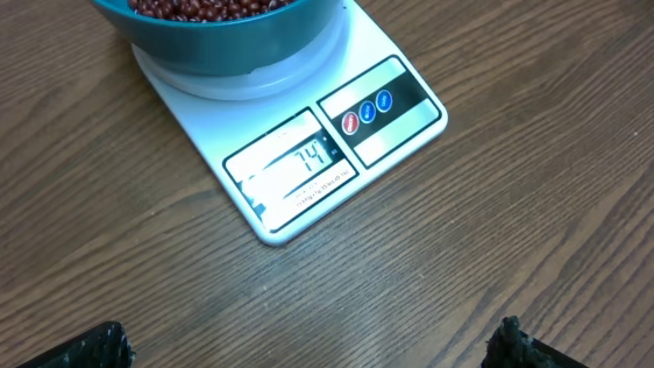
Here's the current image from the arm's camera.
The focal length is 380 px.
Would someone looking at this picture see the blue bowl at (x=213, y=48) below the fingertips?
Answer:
no
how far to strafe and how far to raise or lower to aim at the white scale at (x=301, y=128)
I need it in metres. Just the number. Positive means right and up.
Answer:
(-0.008, +0.012)
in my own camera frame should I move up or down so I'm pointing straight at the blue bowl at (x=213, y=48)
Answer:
up
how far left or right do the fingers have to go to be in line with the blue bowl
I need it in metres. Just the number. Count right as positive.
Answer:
-0.049
